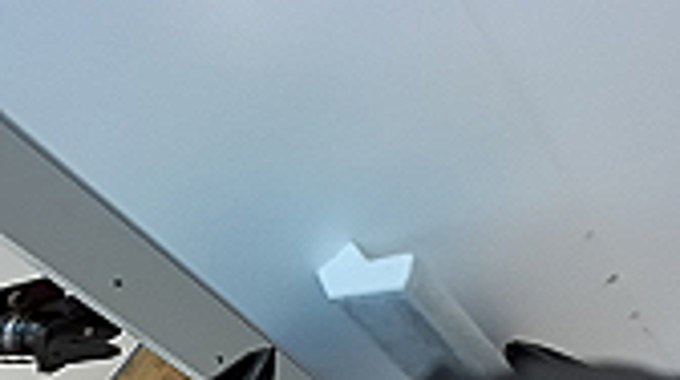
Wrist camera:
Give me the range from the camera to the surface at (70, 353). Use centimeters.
Around 39.3 centimeters

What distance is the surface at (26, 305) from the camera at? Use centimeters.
Around 41.6 centimeters

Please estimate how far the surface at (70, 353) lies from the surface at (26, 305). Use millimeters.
Around 88 millimeters

